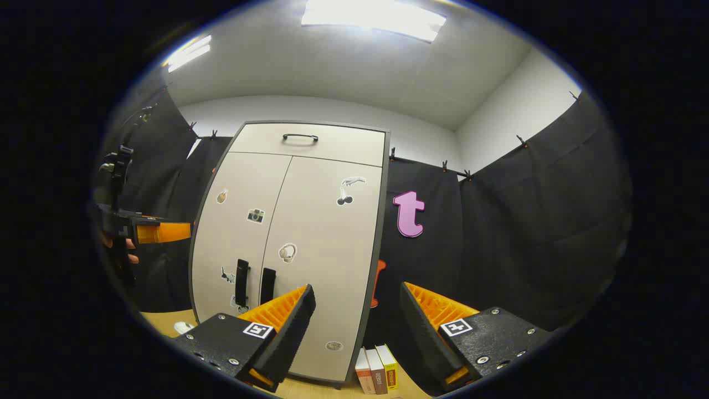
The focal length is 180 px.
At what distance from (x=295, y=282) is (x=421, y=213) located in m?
0.931

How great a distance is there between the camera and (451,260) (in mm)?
968

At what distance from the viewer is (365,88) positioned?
73.25 inches

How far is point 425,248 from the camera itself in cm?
100.7

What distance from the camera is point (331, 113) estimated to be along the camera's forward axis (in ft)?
6.579

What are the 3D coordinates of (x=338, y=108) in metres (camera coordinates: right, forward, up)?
(-0.225, 2.057, 1.440)

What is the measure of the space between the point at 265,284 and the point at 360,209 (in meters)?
0.321

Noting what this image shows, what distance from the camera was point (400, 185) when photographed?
1143 millimetres

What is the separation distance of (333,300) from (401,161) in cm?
113.7

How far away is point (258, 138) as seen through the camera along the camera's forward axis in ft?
1.706

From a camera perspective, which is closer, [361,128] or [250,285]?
[250,285]

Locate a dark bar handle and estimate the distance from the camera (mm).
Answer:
(300, 137), 531 mm

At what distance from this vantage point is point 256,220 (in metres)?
0.415

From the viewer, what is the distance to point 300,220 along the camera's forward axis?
42.5cm

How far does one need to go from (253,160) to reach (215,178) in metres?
0.145

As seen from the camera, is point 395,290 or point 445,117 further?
point 445,117

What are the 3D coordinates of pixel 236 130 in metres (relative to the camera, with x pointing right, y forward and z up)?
(-1.496, 1.673, 1.042)

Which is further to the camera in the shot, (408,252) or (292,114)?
(292,114)

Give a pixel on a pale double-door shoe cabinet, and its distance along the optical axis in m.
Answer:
(299,244), 0.403 m
